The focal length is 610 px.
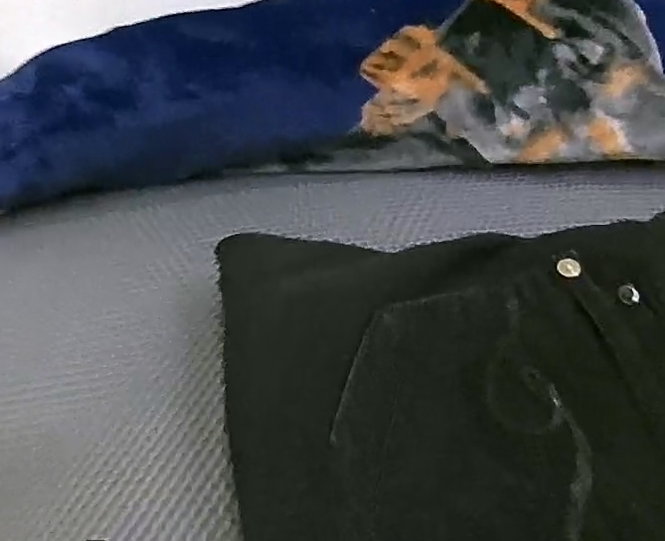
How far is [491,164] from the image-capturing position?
383 millimetres

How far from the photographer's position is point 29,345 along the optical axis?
292mm

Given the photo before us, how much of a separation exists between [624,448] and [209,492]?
0.514 feet

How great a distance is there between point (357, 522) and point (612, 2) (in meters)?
0.351

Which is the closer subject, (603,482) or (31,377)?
(603,482)

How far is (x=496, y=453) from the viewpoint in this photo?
0.194 m

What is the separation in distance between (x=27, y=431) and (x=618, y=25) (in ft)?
1.339

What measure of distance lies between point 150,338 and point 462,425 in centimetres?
16.0

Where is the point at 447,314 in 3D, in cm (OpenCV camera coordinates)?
(4.5, 1.6, 23.5)

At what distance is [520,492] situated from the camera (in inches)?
7.24

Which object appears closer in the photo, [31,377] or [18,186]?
[31,377]

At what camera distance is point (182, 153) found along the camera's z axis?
366mm

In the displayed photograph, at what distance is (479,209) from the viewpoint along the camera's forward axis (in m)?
0.354

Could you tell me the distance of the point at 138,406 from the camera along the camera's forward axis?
255mm

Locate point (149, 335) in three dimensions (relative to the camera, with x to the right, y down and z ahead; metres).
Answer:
(-0.090, 0.031, 0.290)

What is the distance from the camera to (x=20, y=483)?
8.89 inches

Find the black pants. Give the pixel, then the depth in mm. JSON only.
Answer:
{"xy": [521, 437], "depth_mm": 198}

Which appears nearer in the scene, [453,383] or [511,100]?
[453,383]
